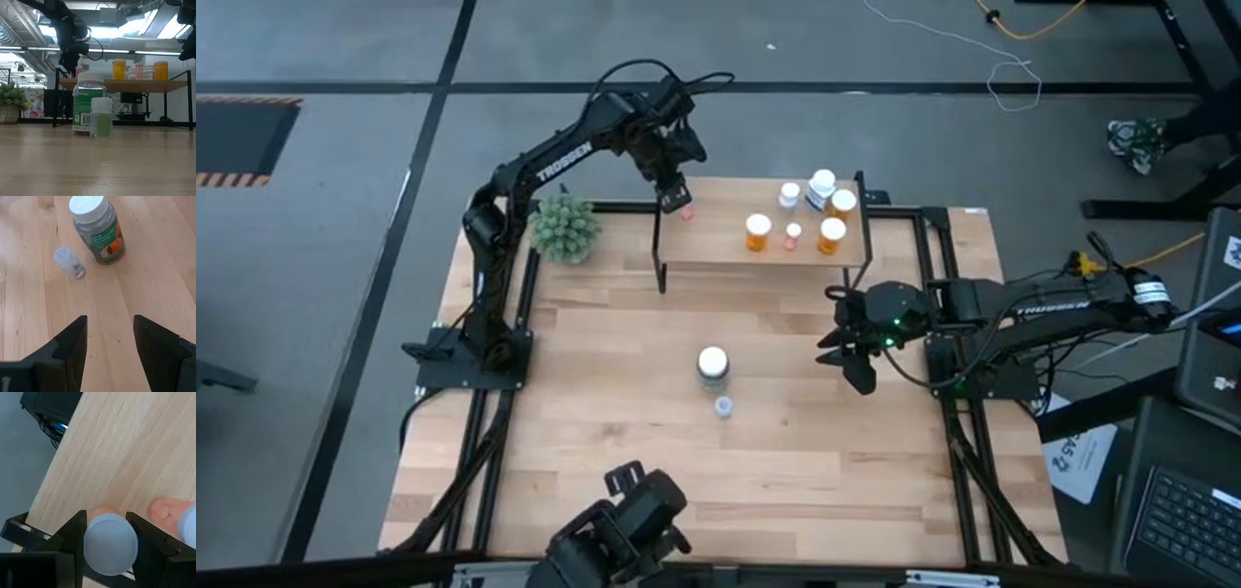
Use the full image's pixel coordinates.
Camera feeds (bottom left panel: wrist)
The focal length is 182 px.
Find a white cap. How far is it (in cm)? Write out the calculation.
Pixel: (110, 543)
Edge pixels: (110, 513), (110, 575)
Apparent span = 575 - 513 = 62 px
Real span ≈ 2.8 cm
Depth = focal length · real span / apparent span = 182 · 2.8 / 62 = 8.2 cm
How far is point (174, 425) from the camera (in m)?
0.142
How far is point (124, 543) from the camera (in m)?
0.083
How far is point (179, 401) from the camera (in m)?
0.142
